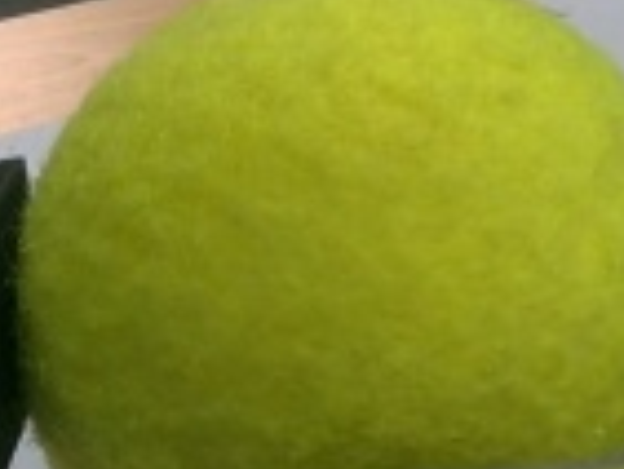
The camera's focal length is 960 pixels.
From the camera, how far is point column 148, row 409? Roughly 0.082 meters
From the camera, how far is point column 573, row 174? Roughly 0.081 meters
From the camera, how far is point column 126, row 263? Roughly 0.083 meters
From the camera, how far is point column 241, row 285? Roughly 0.078 meters
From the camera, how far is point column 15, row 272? Roughly 0.098 meters
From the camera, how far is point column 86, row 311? Roughly 0.085 meters
